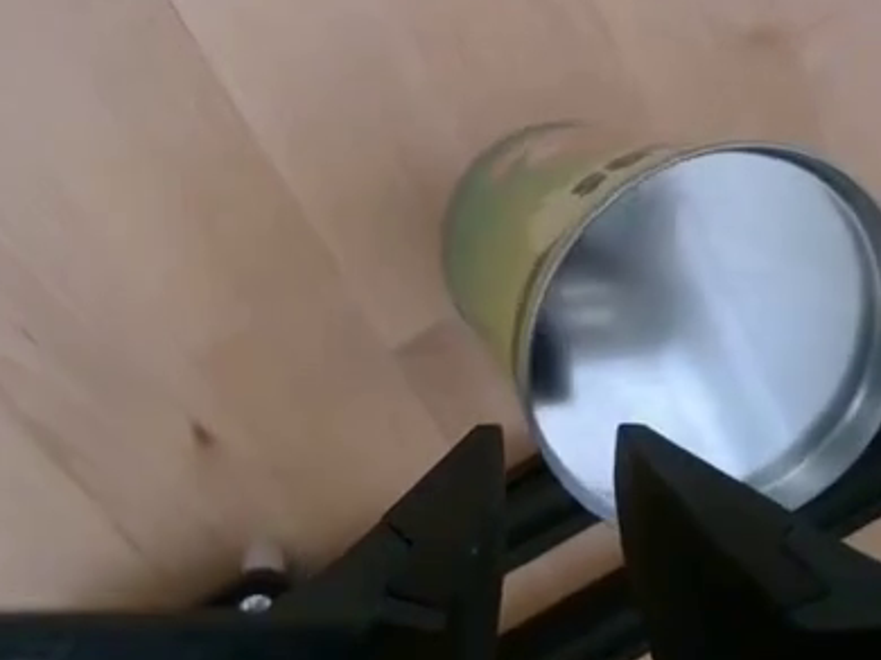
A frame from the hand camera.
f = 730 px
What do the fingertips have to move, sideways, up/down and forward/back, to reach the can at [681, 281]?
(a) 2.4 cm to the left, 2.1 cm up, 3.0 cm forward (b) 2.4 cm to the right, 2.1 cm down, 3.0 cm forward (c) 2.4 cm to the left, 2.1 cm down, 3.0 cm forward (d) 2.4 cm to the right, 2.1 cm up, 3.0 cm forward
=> d
